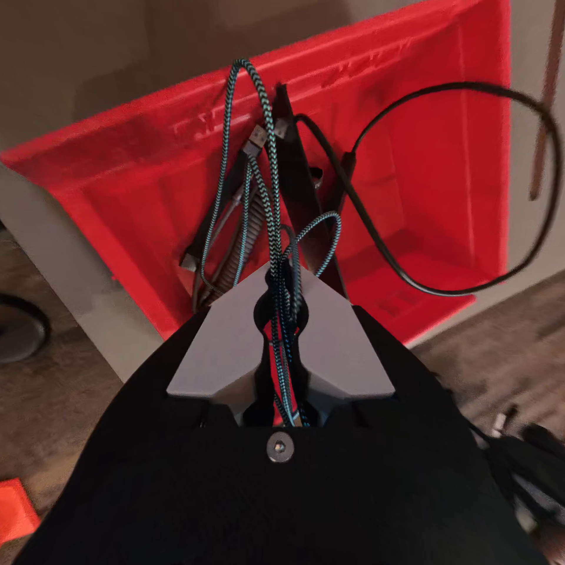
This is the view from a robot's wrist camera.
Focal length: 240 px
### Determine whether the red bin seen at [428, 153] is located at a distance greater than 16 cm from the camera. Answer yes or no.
yes

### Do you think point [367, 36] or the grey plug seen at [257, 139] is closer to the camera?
The nearer one is point [367, 36].

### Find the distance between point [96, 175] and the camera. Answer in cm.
Maybe 14.3 cm.

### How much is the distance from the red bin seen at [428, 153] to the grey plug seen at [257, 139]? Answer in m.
My estimate is 0.163 m.

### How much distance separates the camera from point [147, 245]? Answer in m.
It's roughly 0.209 m from the lens.

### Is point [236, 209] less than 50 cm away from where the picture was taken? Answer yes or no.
yes

